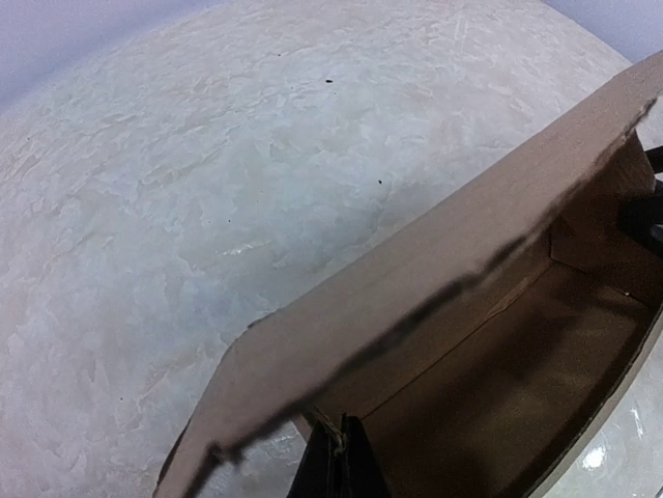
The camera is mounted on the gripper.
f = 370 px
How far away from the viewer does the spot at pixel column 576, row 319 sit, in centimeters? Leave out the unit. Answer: 18.5
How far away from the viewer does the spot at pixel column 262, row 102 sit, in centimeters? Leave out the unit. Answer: 30.0
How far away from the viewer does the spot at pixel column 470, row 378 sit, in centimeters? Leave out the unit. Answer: 17.6
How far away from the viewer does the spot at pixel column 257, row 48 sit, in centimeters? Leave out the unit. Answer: 35.2
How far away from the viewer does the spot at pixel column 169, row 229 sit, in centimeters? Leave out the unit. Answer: 23.5
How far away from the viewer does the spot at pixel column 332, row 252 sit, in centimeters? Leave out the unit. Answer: 22.2
